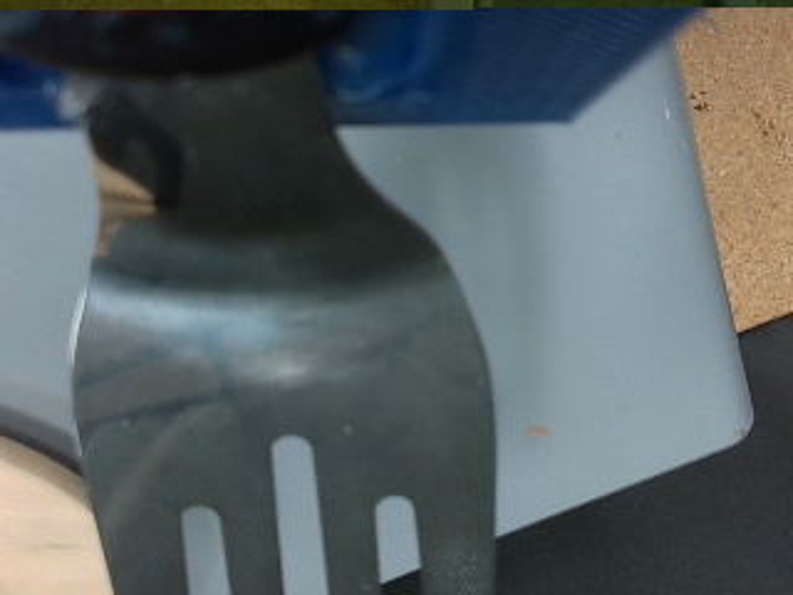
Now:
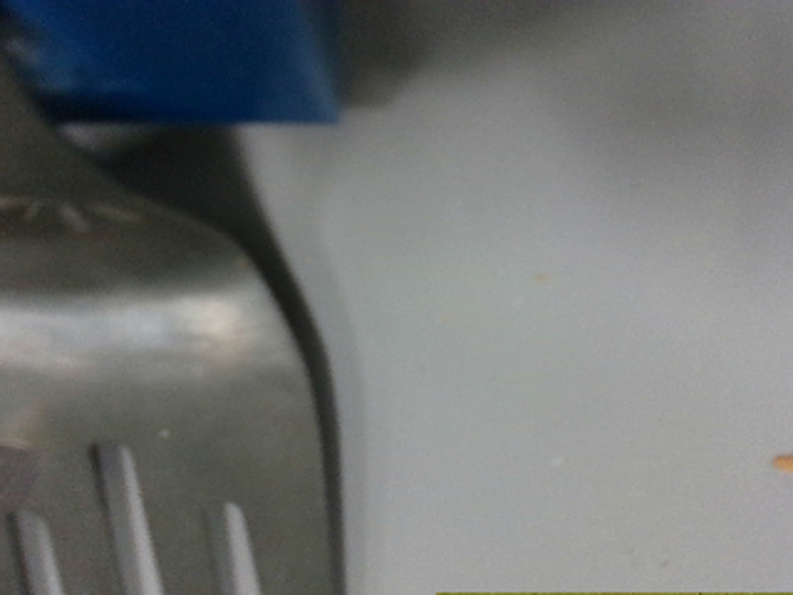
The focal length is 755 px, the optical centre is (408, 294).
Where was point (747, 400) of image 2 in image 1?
[520, 408]
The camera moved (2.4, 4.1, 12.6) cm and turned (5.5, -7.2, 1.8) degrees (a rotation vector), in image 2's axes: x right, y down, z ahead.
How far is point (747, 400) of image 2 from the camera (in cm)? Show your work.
Same point in image 1: (520, 408)
Lens distortion: small
Without the rotation = (520, 408) rotated by (-5.5, 7.2, -1.8) degrees = (628, 483)
Shift in x = 628 - 747 = -119 px
Pixels from centre = 628 - 408 = 220 px
Depth = (focal length * move right - pixels from centre * move ahead) / shift = (755 * 2.4 - 220 * 12.6) / (-119) = (1812 - 2772) / (-119) = -960 / (-119) = 8.1 cm
